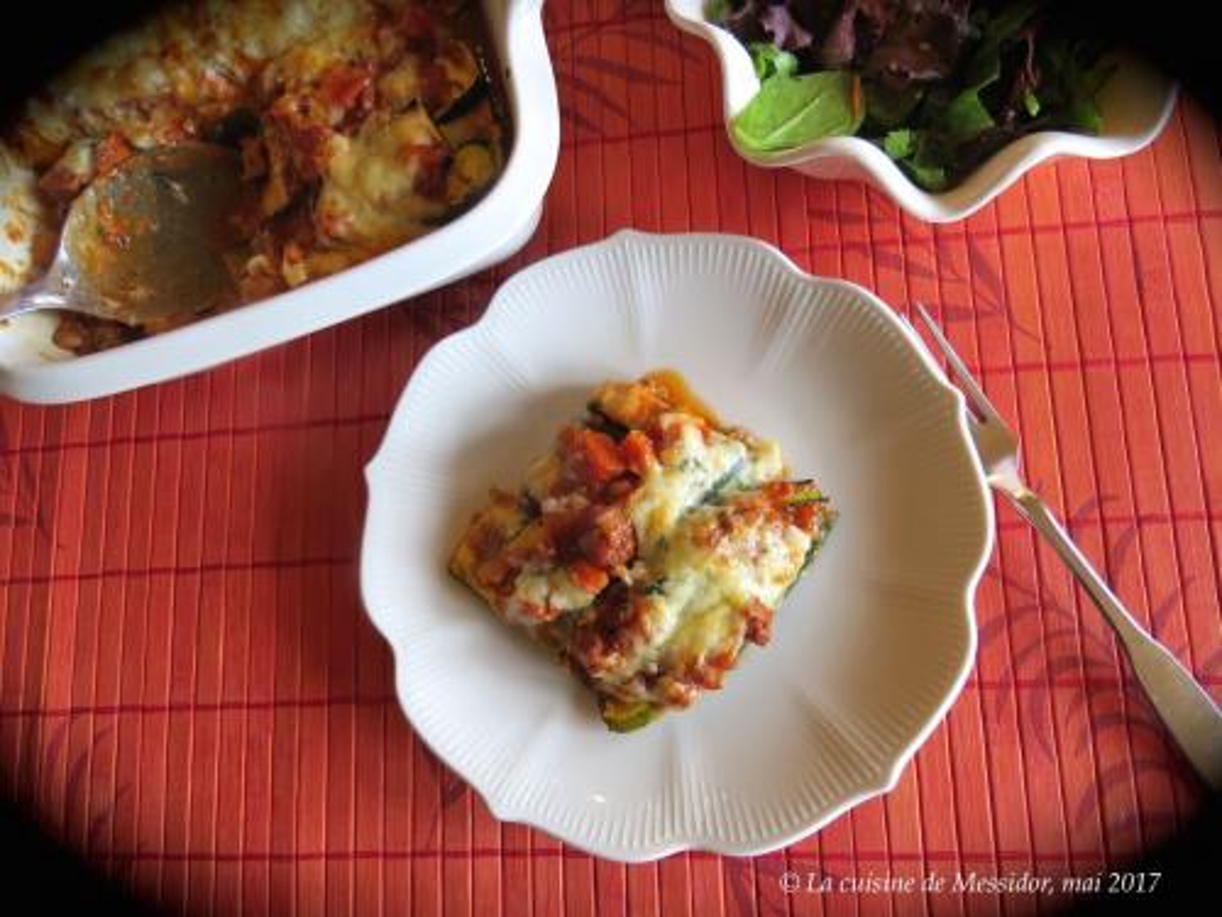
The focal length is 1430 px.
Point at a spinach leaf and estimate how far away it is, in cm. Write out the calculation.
Position in the image: (800, 111)
Opposite edges: (734, 128), (859, 94)
Size in the image = sqrt((859 - 734)**2 + (128 - 94)**2) = 130 px
Real size ~ 4.7 cm
Distance from the camera = focal length * real size / size in the image = 1430 * 4.7 / 130 = 51.7 cm
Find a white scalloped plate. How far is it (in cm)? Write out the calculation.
Position in the image: (827, 629)
Opposite edges: (680, 849), (700, 238)
Size in the image = sqrt((700 - 680)**2 + (849 - 238)**2) = 611 px
Real size ~ 22.6 cm
Distance from the camera = focal length * real size / size in the image = 1430 * 22.6 / 611 = 52.9 cm
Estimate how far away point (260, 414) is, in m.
0.581
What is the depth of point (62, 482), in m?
0.585
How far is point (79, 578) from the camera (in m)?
0.576
